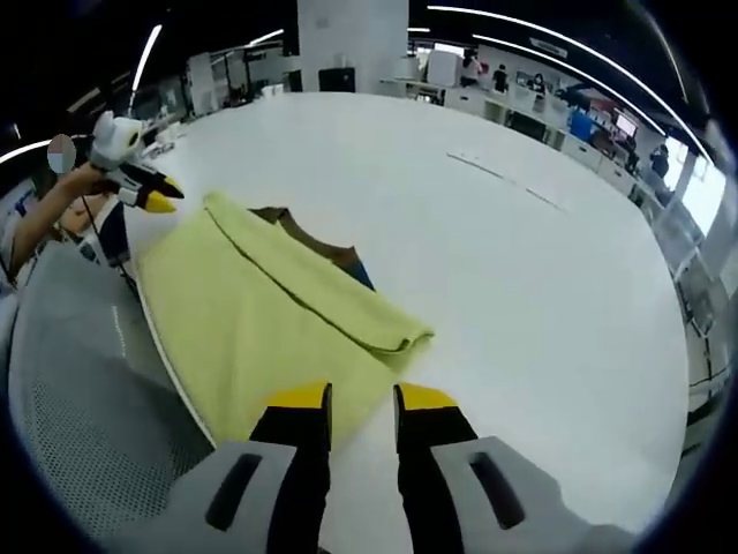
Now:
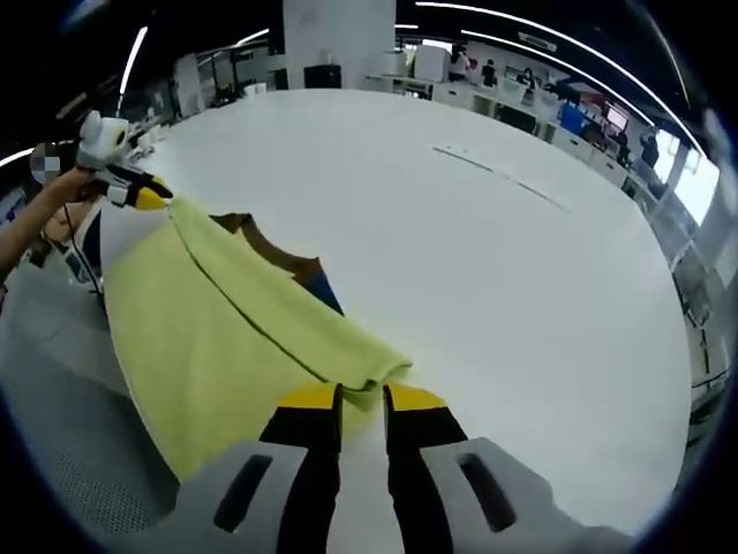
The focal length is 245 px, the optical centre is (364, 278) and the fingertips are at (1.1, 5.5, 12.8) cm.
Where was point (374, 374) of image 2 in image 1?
[406, 336]
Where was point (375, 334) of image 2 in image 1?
[403, 309]
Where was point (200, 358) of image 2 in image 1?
[246, 331]
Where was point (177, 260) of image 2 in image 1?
[217, 247]
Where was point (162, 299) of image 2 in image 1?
[204, 281]
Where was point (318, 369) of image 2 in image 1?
[358, 336]
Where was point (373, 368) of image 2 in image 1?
[404, 332]
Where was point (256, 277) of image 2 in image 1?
[298, 261]
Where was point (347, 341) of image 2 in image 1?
[382, 312]
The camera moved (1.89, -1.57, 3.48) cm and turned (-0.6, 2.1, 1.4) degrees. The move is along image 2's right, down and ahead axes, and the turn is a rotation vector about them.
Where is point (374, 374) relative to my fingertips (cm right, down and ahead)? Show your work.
Same point in image 1: (406, 336)
Lens distortion: too large to triangulate
Depth by eye ≈ 14.1 cm
Right of the camera ≈ 0.6 cm
Down from the camera ≈ 5.9 cm
Offset = (right, down, depth) − fingertips = (0.6, 5.9, 14.1) − (1.1, 5.5, 12.8) = (-0.5, 0.4, 1.3) cm
Between the fingers? maybe
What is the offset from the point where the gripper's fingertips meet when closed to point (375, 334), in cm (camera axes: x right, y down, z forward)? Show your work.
Same point in image 1: (403, 309)
Lens distortion: small
Without the rotation = (403, 309) rotated by (0.6, -2.1, -1.4) degrees = (395, 305)
Shift in y = 305 − 334 = -29 px
Pixels from centre = 305 − 278 = 27 px
Depth = (focal length × move down − pixels from centre × move ahead) / shift = (245 × (-1.57) − 27 × 3.48) / (-29) = (-384.65 − 93.96) / (-29) = -478.61 / (-29) = 16.5 cm
Right of the camera = (x − centre x) × depth / focal length = (375 − 364) × 16.5 / 245 = 0.7 cm
Down from the camera = (y − centre y) × depth / focal length = (334 − 278) × 16.5 / 245 = 3.8 cm
Offset = (right, down, depth) − fingertips = (0.7, 3.8, 16.5) − (1.1, 5.5, 12.8) = (-0.4, -1.7, 3.7) cm
Between the fingers? no
